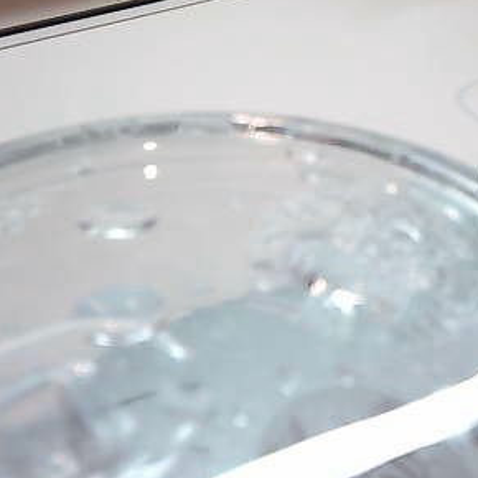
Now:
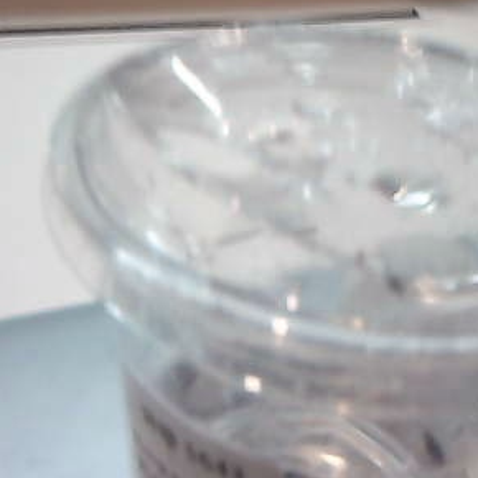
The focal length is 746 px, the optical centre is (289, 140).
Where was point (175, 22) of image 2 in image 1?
[67, 14]
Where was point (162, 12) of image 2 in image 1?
[51, 5]
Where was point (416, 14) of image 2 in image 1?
out of view
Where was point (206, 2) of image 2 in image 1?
out of view
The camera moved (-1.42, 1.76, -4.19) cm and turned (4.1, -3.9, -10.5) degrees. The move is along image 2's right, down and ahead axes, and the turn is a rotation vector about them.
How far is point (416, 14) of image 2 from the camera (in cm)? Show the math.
In image 1: out of view, so can't triangulate
Depth ≈ 62.5 cm
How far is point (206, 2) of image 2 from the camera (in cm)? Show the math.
In image 1: out of view, so can't triangulate
Depth ≈ 59.7 cm
